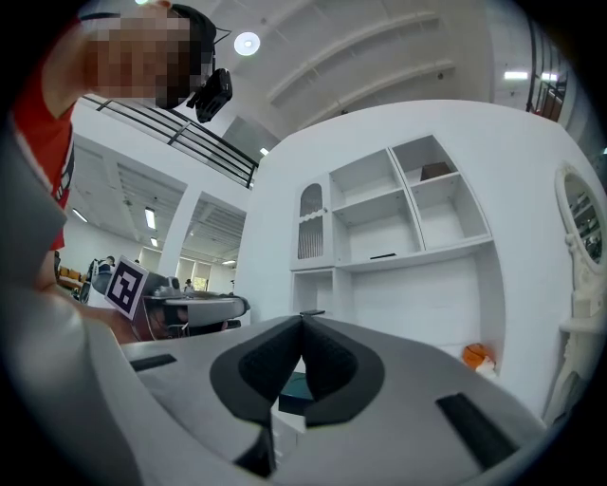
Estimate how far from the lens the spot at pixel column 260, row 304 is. approx. 1.27 m
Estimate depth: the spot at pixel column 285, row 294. approx. 1.11 m
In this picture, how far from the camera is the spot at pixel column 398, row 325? approx. 0.58 m
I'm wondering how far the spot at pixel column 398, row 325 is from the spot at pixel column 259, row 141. approx. 3.84 m
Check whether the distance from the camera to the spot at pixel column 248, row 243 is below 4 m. yep
